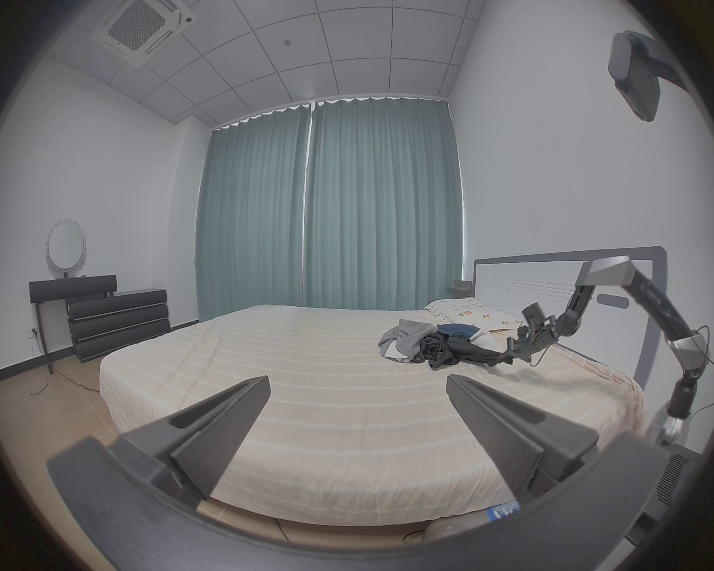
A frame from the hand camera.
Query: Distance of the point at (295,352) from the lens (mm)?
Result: 754 millimetres.
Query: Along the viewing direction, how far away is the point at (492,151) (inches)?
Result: 44.2 inches.
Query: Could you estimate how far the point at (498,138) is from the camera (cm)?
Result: 100.1 centimetres.
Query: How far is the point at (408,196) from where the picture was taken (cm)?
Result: 186.0 centimetres.
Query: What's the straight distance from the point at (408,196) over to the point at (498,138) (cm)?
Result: 101.3 centimetres.
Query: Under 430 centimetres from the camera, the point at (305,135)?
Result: Yes.
